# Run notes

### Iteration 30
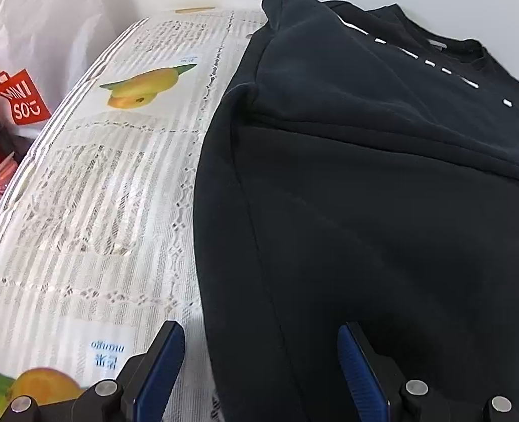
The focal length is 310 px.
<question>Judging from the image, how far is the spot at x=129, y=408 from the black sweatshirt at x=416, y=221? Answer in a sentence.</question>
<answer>The actual distance between the spot at x=129, y=408 and the black sweatshirt at x=416, y=221 is close to 15.9 cm.</answer>
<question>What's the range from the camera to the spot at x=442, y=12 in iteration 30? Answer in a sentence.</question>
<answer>The spot at x=442, y=12 in iteration 30 appears at a camera distance of 34.4 cm.</answer>

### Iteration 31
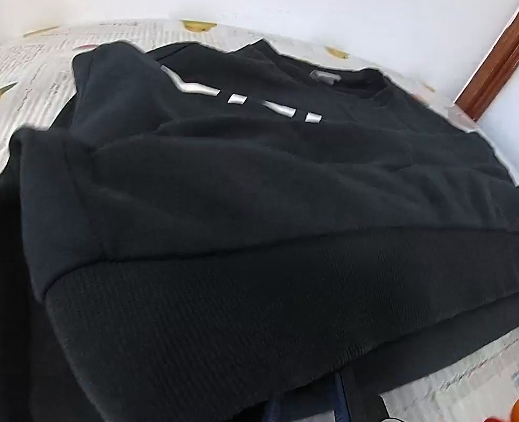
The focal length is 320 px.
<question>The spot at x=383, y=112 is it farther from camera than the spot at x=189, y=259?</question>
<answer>Yes.</answer>
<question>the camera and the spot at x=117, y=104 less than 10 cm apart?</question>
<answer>No.</answer>

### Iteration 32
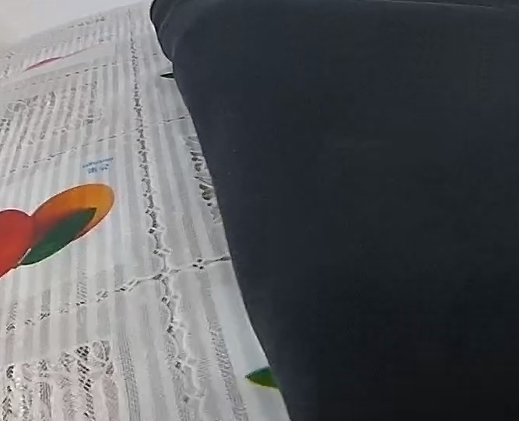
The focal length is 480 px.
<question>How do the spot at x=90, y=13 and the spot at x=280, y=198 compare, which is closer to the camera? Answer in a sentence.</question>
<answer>Between the spot at x=90, y=13 and the spot at x=280, y=198, the one more in the foreground is the spot at x=280, y=198.</answer>
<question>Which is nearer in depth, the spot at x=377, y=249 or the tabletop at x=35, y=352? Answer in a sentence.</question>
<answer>In the comparison between the spot at x=377, y=249 and the tabletop at x=35, y=352, the closer to the camera is the spot at x=377, y=249.</answer>
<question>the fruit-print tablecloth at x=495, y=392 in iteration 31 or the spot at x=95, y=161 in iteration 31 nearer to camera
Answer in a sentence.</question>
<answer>Looking at the fruit-print tablecloth at x=495, y=392 in iteration 31 and the spot at x=95, y=161 in iteration 31, the camera sits closer to the spot at x=95, y=161 in iteration 31.</answer>
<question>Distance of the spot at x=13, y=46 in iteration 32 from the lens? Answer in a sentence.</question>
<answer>The camera sees the spot at x=13, y=46 in iteration 32 at a depth of 44.6 cm.</answer>
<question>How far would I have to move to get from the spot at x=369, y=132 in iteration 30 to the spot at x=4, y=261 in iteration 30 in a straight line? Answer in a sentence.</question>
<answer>A straight line from the spot at x=369, y=132 in iteration 30 to the spot at x=4, y=261 in iteration 30 would be 23.1 cm long.</answer>
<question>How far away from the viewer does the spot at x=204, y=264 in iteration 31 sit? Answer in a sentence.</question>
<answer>Measured from the camera, the spot at x=204, y=264 in iteration 31 is 9.8 cm away.</answer>
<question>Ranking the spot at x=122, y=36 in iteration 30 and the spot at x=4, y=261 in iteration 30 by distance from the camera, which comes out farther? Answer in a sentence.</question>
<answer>Comparing the spot at x=122, y=36 in iteration 30 with the spot at x=4, y=261 in iteration 30, the object at greater depth is the spot at x=122, y=36 in iteration 30.</answer>
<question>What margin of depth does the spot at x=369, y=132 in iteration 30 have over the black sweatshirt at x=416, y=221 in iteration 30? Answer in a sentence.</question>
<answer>The distance from the camera to the spot at x=369, y=132 in iteration 30 exceeds that to the black sweatshirt at x=416, y=221 in iteration 30 by 3.2 cm.</answer>
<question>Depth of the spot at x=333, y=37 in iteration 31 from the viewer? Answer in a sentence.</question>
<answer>The depth of the spot at x=333, y=37 in iteration 31 is 51.4 cm.</answer>
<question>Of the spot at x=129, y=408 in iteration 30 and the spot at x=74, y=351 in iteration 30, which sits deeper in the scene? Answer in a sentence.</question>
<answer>Measured from the camera, the farther of the spot at x=129, y=408 in iteration 30 and the spot at x=74, y=351 in iteration 30 is the spot at x=74, y=351 in iteration 30.</answer>
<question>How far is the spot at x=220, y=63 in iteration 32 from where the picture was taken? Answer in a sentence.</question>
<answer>Along the camera's viewing axis, the spot at x=220, y=63 in iteration 32 is 19.3 cm out.</answer>
